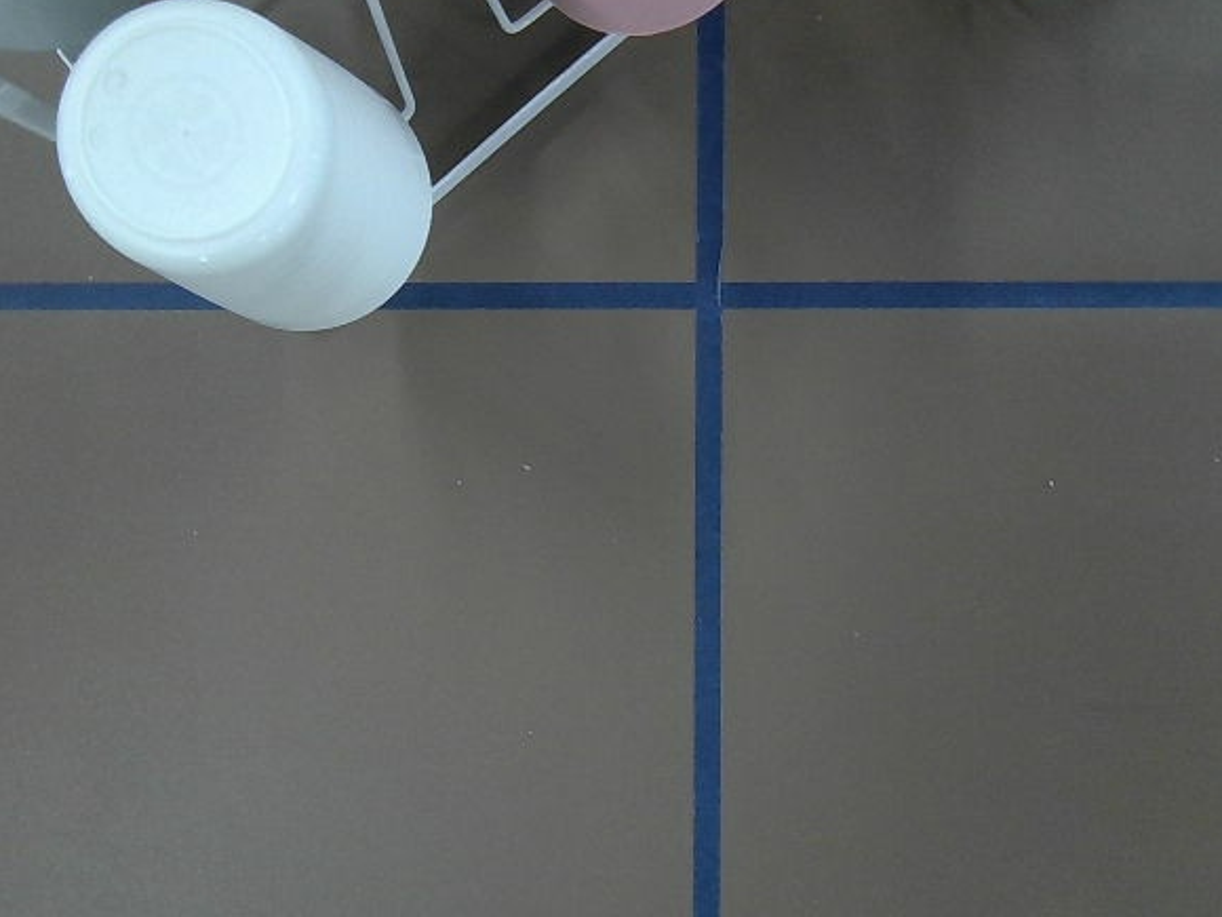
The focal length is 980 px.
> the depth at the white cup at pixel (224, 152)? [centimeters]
20.2 centimeters
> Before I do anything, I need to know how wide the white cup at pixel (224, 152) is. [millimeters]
57 millimeters
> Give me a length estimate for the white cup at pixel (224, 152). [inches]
3.8 inches
